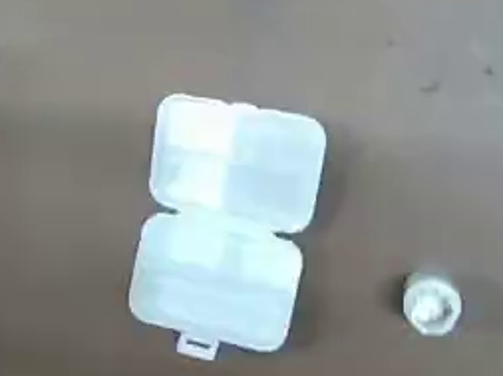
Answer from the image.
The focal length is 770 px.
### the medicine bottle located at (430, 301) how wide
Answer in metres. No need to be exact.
0.04 m

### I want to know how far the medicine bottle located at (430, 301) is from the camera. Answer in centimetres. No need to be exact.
45 cm

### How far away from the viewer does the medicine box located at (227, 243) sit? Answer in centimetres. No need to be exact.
51 cm

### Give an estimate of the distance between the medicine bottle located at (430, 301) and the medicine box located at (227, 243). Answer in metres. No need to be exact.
0.13 m

